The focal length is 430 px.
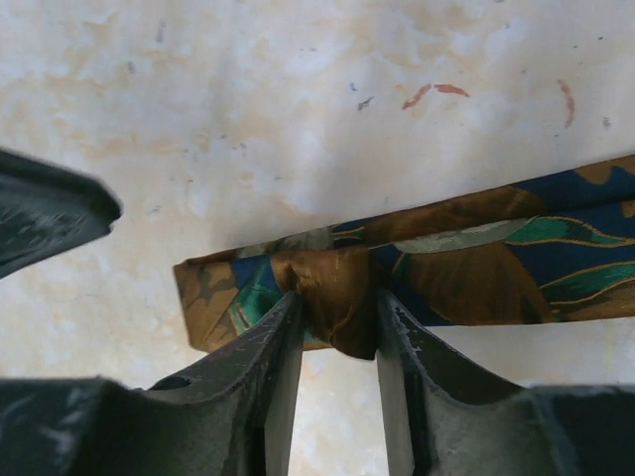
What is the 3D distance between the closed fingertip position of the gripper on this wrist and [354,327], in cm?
1.6

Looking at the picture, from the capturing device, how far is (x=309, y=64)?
161 mm

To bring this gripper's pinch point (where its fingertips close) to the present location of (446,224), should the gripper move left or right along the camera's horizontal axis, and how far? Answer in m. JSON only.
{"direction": "right", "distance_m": 0.035}

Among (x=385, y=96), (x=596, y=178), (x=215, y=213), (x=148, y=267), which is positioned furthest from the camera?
(x=148, y=267)

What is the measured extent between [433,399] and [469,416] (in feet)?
0.065

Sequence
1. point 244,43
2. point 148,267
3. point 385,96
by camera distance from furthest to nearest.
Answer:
point 148,267, point 244,43, point 385,96

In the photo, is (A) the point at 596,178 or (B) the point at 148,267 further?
(B) the point at 148,267

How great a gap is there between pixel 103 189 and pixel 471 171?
11.0 cm

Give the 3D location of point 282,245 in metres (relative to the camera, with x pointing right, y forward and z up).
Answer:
(-0.014, 0.180, -0.003)

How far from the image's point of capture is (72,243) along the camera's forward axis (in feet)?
0.392

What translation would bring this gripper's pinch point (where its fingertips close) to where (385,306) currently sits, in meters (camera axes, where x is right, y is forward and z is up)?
(0.013, -0.021, 0.001)

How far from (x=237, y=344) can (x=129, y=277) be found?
0.166m

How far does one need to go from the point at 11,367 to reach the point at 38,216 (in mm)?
287

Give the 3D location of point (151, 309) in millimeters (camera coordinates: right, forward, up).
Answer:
(-88, 234, -38)

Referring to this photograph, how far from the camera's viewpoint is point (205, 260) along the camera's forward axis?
0.198 meters

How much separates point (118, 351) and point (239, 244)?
12.0 cm

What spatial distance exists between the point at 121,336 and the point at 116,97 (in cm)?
13.1

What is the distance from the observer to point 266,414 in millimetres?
84

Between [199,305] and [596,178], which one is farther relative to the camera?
[199,305]

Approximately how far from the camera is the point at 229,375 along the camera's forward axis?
0.079m

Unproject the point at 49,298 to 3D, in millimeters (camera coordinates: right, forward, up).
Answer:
(-172, 287, -39)

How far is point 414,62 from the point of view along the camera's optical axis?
14.0 cm

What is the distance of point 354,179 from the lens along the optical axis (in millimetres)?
159

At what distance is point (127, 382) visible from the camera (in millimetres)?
256

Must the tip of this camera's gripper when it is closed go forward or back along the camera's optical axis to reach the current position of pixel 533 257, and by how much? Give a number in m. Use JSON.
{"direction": "back", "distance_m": 0.032}

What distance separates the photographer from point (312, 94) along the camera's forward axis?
0.163 m
